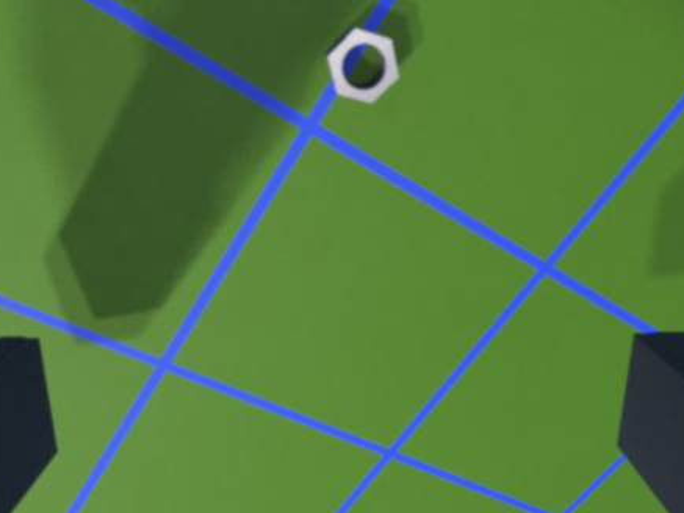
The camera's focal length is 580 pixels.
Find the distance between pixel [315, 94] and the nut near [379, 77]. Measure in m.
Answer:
Roughly 0.011 m.
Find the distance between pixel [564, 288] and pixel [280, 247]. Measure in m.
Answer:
Roughly 0.057 m.
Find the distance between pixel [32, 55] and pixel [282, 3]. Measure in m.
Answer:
Roughly 0.037 m.
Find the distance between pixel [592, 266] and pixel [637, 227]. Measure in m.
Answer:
Roughly 0.011 m.
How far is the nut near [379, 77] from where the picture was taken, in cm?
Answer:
Looks like 8.8 cm.
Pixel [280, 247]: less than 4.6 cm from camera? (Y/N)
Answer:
N
